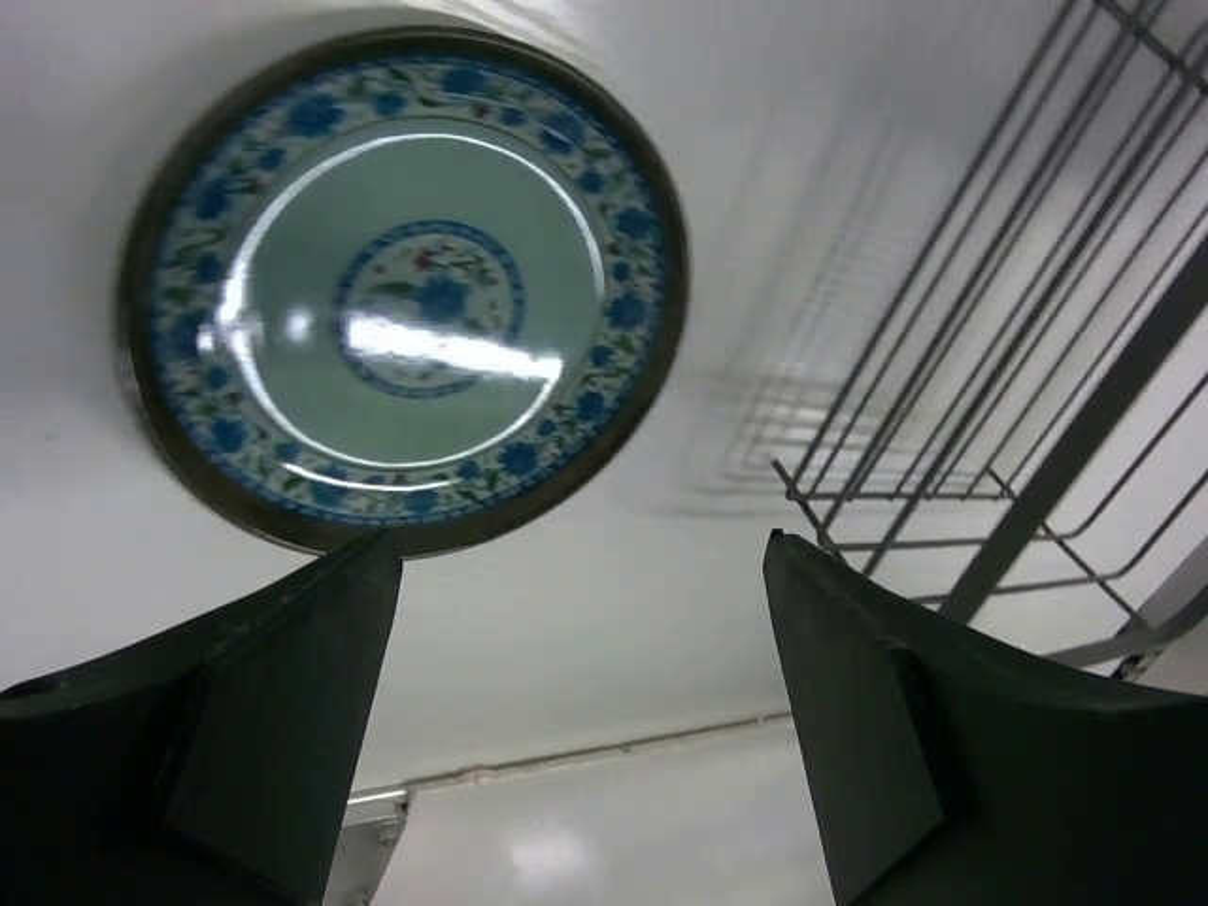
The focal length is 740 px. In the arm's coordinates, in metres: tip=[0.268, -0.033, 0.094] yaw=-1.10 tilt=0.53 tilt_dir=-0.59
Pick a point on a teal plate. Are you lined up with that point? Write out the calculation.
Teal plate: pixel (404, 268)
Going straight down, the gripper lands at: (444, 354)
Error right in the image ≈ -0.007 m
Error up in the image ≈ 0.028 m
Image right, in the arm's axes = (cos(yaw), sin(yaw)) = (cos(-1.10), sin(-1.10)) = (0.454, -0.891)
Image up, in the arm's axes = (-sin(yaw), cos(yaw)) = (0.891, 0.454)
Move = error right × image right + error up × image up = -0.007 × (0.454, -0.891) + 0.028 × (0.891, 0.454) = (0.022, 0.019) m
Goal = tip + move = (0.268, -0.033) + (0.022, 0.019) = (0.290, -0.014) m
Length of the move = √(0.022² + 0.019²) = 0.029 m
Lined up (within 0.02 m)? 0.029 ≥ 0.02, so no
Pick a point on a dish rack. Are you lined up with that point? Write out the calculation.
Dish rack: pixel (1025, 410)
Going straight down, the gripper lands at: (444, 354)
Error right in the image ≈ 0.303 m
Error up in the image ≈ -0.110 m
Image right, in the arm's axes = (cos(yaw), sin(yaw)) = (cos(-1.10), sin(-1.10)) = (0.454, -0.891)
Image up, in the arm's axes = (-sin(yaw), cos(yaw)) = (0.891, 0.454)
Move = error right × image right + error up × image up = 0.303 × (0.454, -0.891) + (-0.110) × (0.891, 0.454) = (0.040, -0.320) m
Goal = tip + move = (0.268, -0.033) + (0.040, -0.320) = (0.308, -0.353) m
Length of the move = √(0.040² + (-0.320)²) = 0.322 m
Lined up (within 0.02 m)? 0.322 ≥ 0.02, so no
